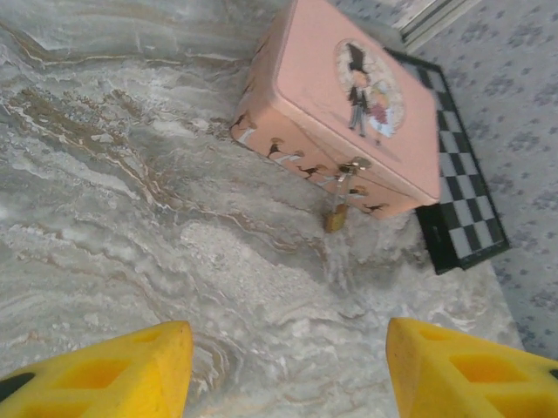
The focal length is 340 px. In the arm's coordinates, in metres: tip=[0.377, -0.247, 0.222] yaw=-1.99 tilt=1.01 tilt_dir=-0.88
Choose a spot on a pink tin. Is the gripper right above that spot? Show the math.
Pink tin: at (328, 100)
Going straight down, the gripper lands at: (124, 350)
Error right in the picture ≈ 0.126 m
Error up in the picture ≈ 0.227 m
Picture right, in the arm's axes = (cos(yaw), sin(yaw)) = (cos(-1.99), sin(-1.99)) = (-0.407, -0.913)
Picture up, in the arm's axes = (-sin(yaw), cos(yaw)) = (0.913, -0.407)
Move = error right × picture right + error up × picture up = 0.126 × (-0.407, -0.913) + 0.227 × (0.913, -0.407) = (0.156, -0.207) m
New position = tip + move = (0.377, -0.247) + (0.156, -0.207) = (0.533, -0.454) m
Distance to move = √(0.156² + (-0.207)²) = 0.259 m
Lined up (within 0.02 m)? 0.259 ≥ 0.02, so no
